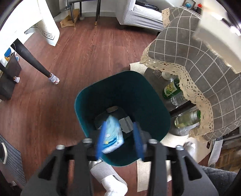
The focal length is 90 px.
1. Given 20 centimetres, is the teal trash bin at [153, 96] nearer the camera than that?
no
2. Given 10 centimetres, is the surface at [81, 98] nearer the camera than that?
no
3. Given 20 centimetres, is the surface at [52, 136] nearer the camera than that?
no
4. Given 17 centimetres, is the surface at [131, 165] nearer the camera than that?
no
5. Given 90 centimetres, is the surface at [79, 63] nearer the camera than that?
yes
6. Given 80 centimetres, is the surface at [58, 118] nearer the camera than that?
yes
